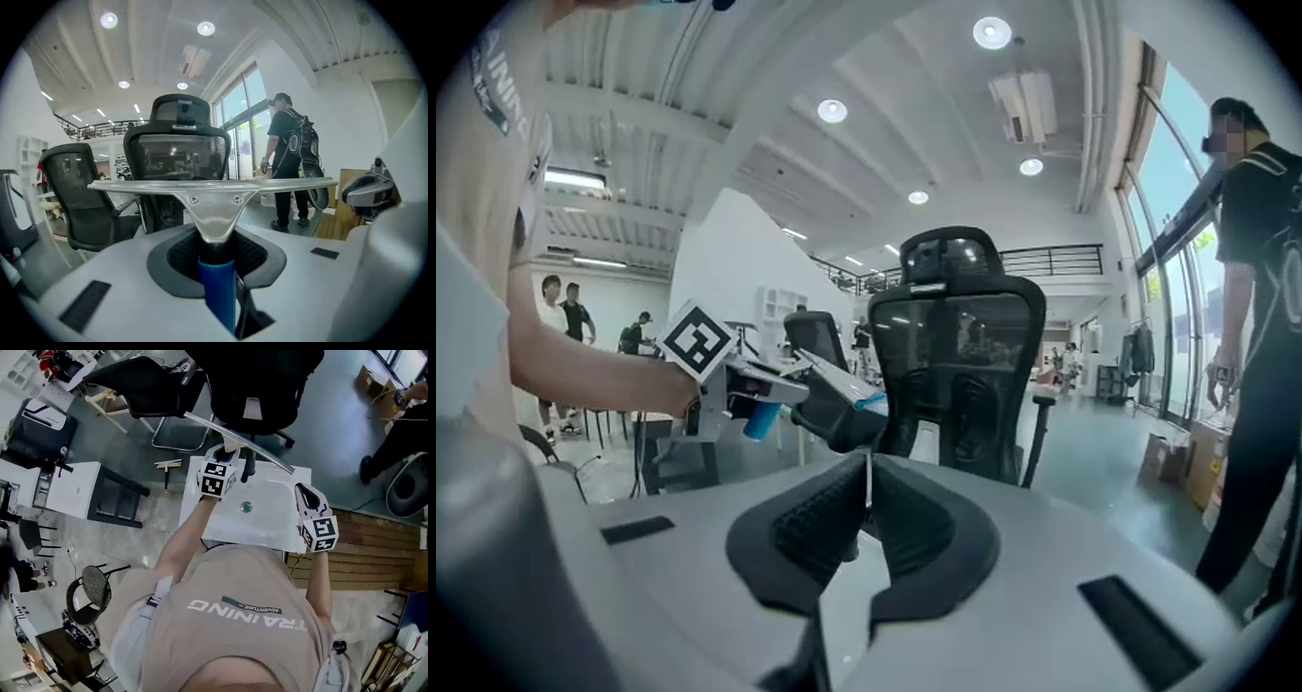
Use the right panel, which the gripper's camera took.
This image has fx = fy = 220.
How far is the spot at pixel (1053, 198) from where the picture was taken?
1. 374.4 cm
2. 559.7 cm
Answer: 1
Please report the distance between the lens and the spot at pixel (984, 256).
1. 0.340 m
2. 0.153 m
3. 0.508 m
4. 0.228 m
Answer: 3
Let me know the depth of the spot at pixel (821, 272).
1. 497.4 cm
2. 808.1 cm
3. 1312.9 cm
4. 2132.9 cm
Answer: 1
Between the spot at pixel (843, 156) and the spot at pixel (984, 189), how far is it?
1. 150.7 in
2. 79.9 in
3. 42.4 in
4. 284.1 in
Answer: 1
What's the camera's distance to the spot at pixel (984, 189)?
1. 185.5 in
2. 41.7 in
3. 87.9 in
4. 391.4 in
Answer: 1
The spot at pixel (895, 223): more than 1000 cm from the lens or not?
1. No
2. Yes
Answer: 1
